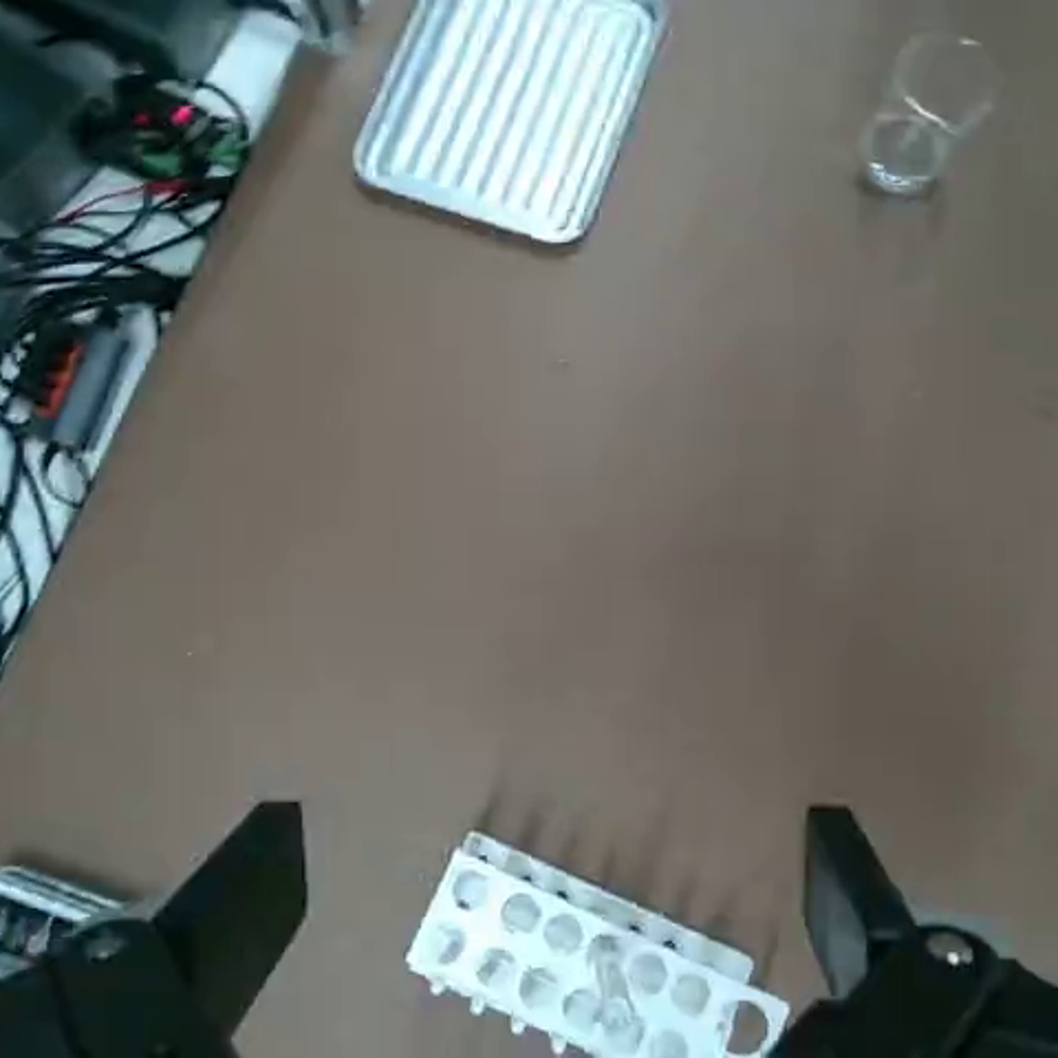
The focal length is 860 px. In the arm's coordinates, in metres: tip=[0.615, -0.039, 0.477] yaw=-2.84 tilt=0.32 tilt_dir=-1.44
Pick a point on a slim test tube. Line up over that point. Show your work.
Slim test tube: at (609, 970)
Spot straight below the gripper: (568, 734)
Error right in the picture ≈ 0.026 m
Error up in the picture ≈ -0.135 m
Picture right, in the arm's axes = (cos(yaw), sin(yaw)) = (cos(-2.84), sin(-2.84)) = (-0.955, -0.297)
Picture up, in the arm's axes = (-sin(yaw), cos(yaw)) = (0.297, -0.955)
Move = error right × picture right + error up × picture up = 0.026 × (-0.955, -0.297) + (-0.135) × (0.297, -0.955) = (-0.065, 0.121) m
Goal = tip + move = (0.615, -0.039) + (-0.065, 0.121) = (0.550, 0.082) m
Length of the move = √((-0.065)² + 0.121²) = 0.137 m
Already lined up (within 0.02 m)? 0.137 ≥ 0.02, so no
